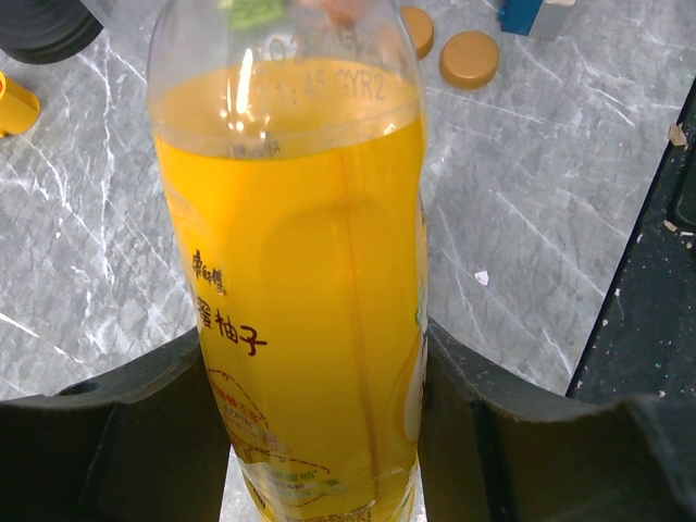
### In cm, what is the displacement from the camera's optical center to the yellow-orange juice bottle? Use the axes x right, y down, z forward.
[-0.8, -2.1, 5.5]

